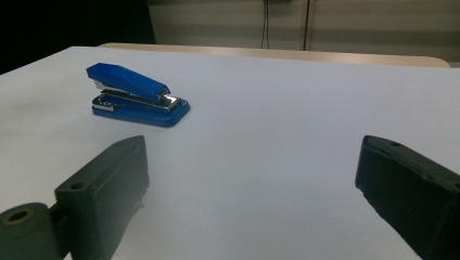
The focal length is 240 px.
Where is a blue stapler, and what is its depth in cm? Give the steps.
Location: (135, 100)
Edges: (133, 120), (140, 75)
Apparent size = sqrt((140 - 133)^2 + (120 - 75)^2) = 46 px
Actual size ≈ 5.6 cm
Depth = focal length * actual size / apparent size = 240 * 5.6 / 46 = 29.2 cm
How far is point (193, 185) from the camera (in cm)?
20.4
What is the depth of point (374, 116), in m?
0.25
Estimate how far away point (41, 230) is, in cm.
5.2
